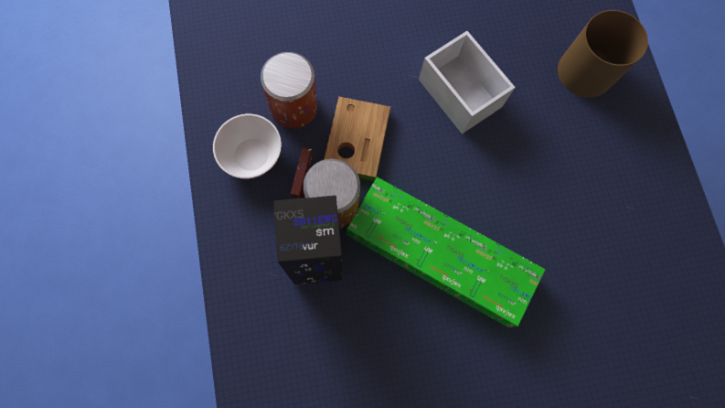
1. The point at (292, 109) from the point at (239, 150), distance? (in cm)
11.8
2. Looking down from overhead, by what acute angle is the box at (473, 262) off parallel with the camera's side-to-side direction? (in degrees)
30
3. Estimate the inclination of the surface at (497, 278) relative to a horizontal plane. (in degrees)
0
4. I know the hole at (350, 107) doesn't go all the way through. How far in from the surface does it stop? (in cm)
0.4
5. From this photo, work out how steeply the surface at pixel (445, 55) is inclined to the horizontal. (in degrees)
90
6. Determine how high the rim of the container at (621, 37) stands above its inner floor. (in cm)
10.0
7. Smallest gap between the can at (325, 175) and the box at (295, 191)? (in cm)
1.0
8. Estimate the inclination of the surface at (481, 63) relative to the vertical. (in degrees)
0
